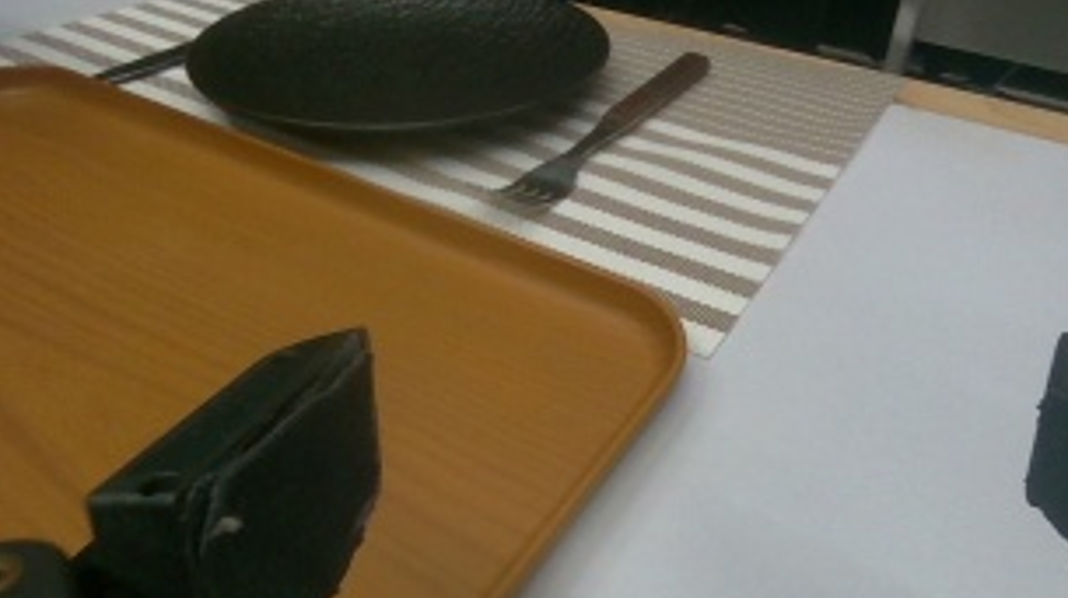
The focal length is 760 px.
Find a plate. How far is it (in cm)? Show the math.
Pixel: (383, 54)
Endpoints: (190, 55), (604, 55)
Size in the image = 604 - 190 = 414 px
Physical size ≈ 20.3 cm
Distance = focal length · physical size / size in the image = 760 · 20.3 / 414 = 37.3 cm
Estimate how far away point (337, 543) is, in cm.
7.9
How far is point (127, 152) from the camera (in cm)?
33.1
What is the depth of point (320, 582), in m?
0.076
